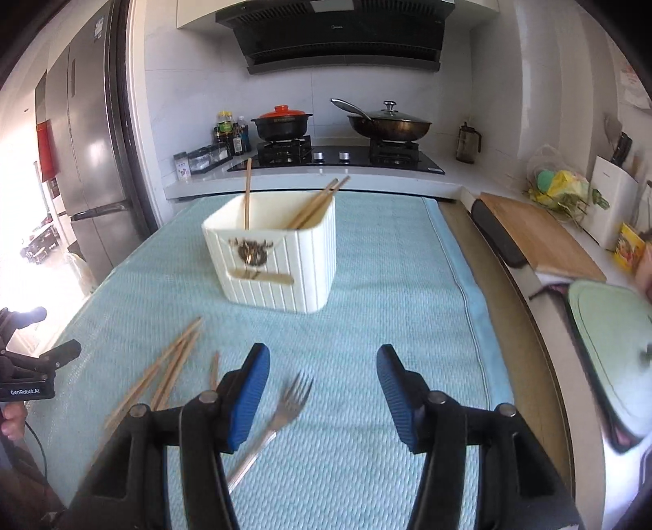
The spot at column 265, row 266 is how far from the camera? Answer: Roughly 299 millimetres from the viewpoint.
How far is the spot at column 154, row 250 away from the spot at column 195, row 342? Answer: I'd say 357 millimetres.
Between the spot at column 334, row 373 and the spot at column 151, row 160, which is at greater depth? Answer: I'd go with the spot at column 151, row 160.
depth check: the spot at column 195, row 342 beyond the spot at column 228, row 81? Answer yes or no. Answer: no
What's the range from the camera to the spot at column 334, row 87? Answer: It's roughly 931 millimetres from the lens.
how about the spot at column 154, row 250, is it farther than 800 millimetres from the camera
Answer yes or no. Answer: no
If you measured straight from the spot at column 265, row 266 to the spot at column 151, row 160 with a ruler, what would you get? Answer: Roughly 790 millimetres in a straight line.
